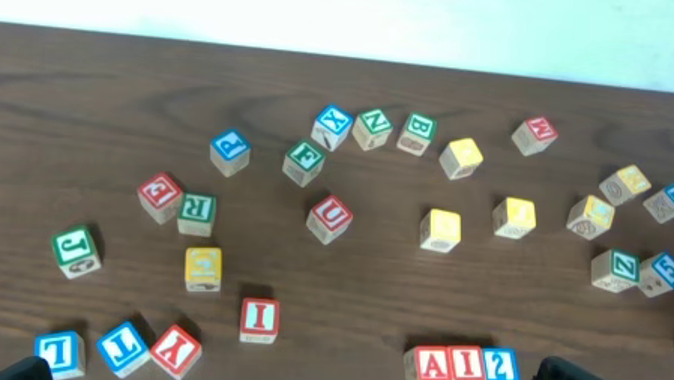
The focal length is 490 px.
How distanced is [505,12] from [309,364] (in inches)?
17.16

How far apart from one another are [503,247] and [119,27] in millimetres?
493

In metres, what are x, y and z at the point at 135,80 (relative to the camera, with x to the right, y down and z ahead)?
(-0.223, -0.121, 0.526)

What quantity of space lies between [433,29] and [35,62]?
0.45m

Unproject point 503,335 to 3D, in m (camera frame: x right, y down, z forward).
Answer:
(0.157, 0.139, 0.473)

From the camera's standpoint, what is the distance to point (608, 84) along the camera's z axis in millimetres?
688

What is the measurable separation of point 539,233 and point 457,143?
13.1 centimetres

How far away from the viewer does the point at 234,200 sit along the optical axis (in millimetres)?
479

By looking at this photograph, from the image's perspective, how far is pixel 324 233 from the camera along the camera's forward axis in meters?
0.47

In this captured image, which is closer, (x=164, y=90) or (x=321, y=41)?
(x=164, y=90)

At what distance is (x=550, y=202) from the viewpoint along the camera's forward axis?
56.7 centimetres

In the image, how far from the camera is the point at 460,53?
24.55 inches

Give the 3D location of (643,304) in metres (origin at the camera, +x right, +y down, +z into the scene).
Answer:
(0.313, 0.118, 0.526)

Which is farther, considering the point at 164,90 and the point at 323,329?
the point at 164,90

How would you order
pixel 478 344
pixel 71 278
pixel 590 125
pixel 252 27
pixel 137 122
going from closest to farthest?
pixel 71 278 → pixel 478 344 → pixel 137 122 → pixel 252 27 → pixel 590 125

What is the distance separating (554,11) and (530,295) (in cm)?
31.7

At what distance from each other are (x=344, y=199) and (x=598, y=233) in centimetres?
27.0

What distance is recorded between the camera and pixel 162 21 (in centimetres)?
55.0

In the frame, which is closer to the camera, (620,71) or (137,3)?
(137,3)

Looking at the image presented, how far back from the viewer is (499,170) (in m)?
0.57

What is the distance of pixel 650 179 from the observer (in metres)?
0.62

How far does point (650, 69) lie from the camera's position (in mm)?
671

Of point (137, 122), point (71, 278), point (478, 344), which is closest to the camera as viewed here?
point (71, 278)
